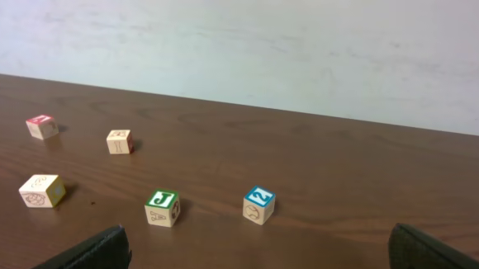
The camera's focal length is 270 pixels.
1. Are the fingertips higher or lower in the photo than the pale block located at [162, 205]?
lower
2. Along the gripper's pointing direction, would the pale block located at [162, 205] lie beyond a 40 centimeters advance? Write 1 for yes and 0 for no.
0
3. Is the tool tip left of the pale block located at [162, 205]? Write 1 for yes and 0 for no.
0
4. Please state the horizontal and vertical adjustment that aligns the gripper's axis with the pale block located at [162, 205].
left 10.6 centimeters, down 11.5 centimeters
